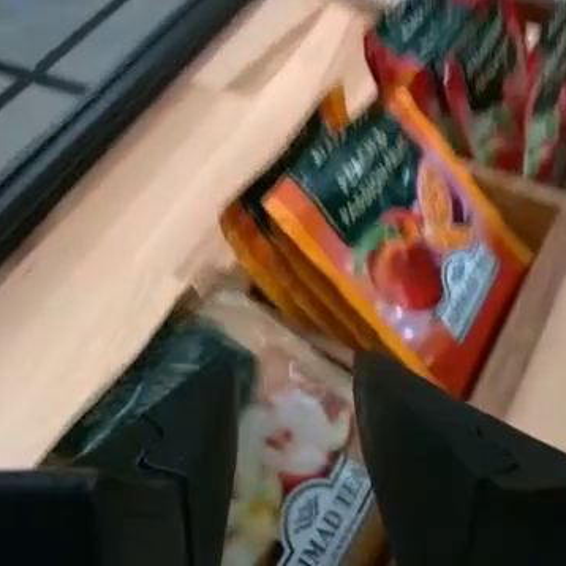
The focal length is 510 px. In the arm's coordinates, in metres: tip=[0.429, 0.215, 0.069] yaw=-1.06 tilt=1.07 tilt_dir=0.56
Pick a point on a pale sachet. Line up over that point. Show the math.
Pale sachet: pixel (288, 462)
Spot straight below the gripper: (302, 409)
Error right in the picture ~ -0.004 m
Error up in the picture ~ -0.011 m
Picture right, in the arm's axes = (cos(yaw), sin(yaw)) = (cos(-1.06), sin(-1.06)) = (0.489, -0.872)
Picture up, in the arm's axes = (-sin(yaw), cos(yaw)) = (0.872, 0.489)
Move = error right * picture right + error up * picture up = -0.004 * (0.489, -0.872) + (-0.011) * (0.872, 0.489) = (-0.012, -0.002) m
Target = tip + move = (0.429, 0.215) + (-0.012, -0.002) = (0.417, 0.213) m
Length of the move = sqrt((-0.012)**2 + (-0.002)**2) = 0.012 m
Already lined up (within 0.02 m)? 0.012 < 0.02, so yes
